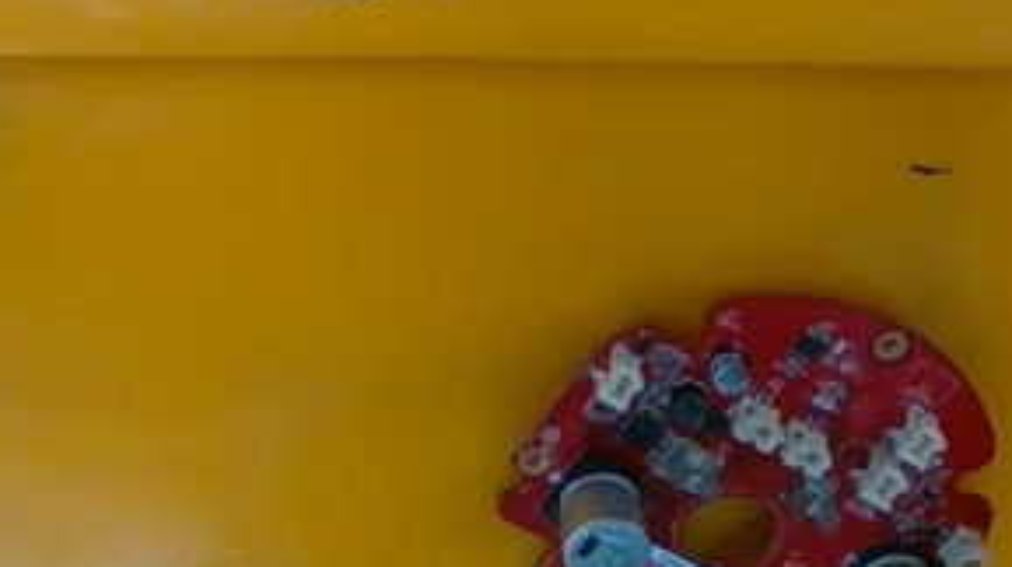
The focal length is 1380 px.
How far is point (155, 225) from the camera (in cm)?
25.2
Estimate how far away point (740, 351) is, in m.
0.251
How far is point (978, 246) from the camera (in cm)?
26.1
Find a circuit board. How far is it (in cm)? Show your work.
Location: (838, 435)
Endpoints: (509, 486), (961, 486)
Size in the image = 961 - 509 = 452 px
Real size: about 8.7 cm
Depth = focal length * real size / size in the image = 1380 * 8.7 / 452 = 26.6 cm
